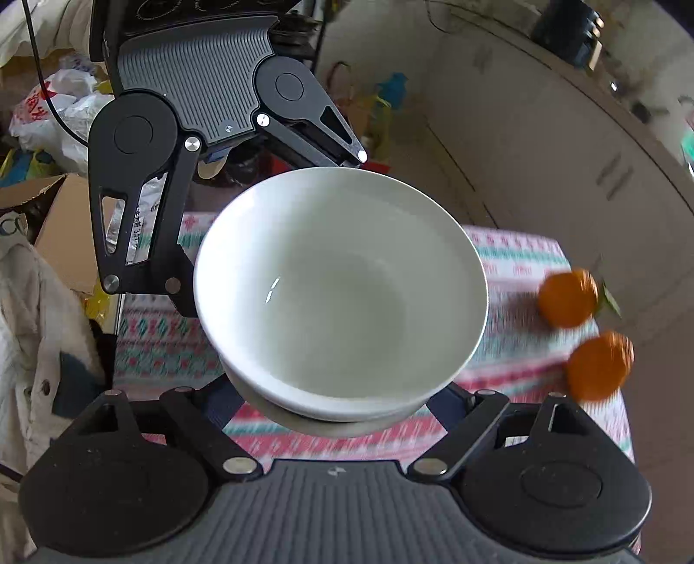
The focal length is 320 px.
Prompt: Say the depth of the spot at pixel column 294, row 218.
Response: About 13.4 centimetres

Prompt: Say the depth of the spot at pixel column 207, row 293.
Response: About 9.6 centimetres

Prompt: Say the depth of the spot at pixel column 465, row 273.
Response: About 12.0 centimetres

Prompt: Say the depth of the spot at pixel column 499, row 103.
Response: About 103.8 centimetres

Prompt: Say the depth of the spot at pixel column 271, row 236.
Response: About 13.1 centimetres

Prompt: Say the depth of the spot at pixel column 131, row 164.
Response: About 10.5 centimetres

